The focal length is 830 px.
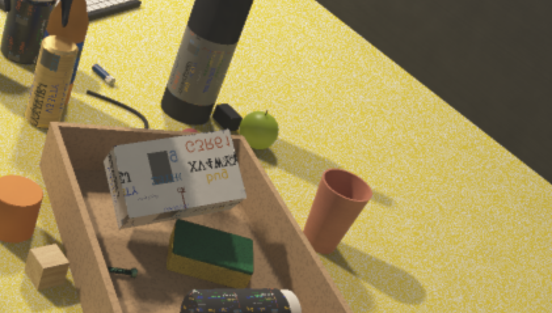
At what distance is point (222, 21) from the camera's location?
1.29 meters

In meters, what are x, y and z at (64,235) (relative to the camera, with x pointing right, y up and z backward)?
(-0.263, -0.099, -1.023)

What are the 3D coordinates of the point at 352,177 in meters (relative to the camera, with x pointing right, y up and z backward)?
(0.108, -0.030, -1.218)

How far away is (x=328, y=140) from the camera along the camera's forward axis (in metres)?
1.51

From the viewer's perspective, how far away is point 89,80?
1387 mm

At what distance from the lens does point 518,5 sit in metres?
1.71

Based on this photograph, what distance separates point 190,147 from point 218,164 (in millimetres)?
42

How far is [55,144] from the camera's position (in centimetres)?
107.9

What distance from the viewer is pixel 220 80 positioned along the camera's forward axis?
1363 millimetres

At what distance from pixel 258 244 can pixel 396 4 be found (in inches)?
36.37

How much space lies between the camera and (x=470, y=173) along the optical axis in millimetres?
1605

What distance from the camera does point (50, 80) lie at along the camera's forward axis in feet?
3.85

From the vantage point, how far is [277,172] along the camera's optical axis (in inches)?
53.57

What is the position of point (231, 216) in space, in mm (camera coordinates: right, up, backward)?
(-64, -87, -1207)
